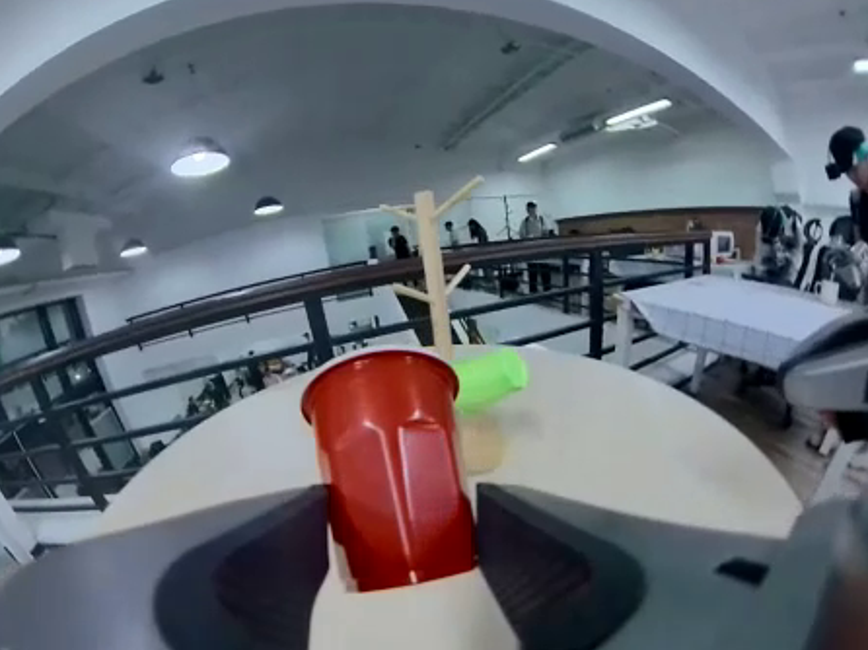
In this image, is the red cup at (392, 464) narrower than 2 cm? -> No.
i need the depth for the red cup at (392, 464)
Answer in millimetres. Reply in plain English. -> The red cup at (392, 464) has a depth from the camera of 92 mm.
